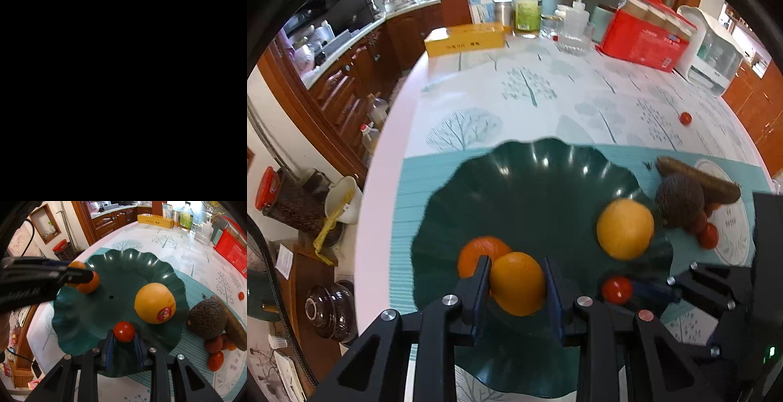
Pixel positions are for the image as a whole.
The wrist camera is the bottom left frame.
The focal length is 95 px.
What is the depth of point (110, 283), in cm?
17.4
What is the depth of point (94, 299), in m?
0.164
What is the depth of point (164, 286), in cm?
11.1
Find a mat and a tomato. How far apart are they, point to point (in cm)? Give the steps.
Mat: pixel (190, 344), depth ≈ 11.6 cm
Tomato: pixel (124, 331), depth ≈ 11.0 cm
Offset in the image plane ≈ 11.1 cm
Depth offset = 11.6 - 11.0 = 0.6 cm
Distance = √(offset in the image plane² + depth offset²) = √(11.1² + 0.6²) = 11.1 cm
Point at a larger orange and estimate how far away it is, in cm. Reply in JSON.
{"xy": [154, 303], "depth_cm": 10.0}
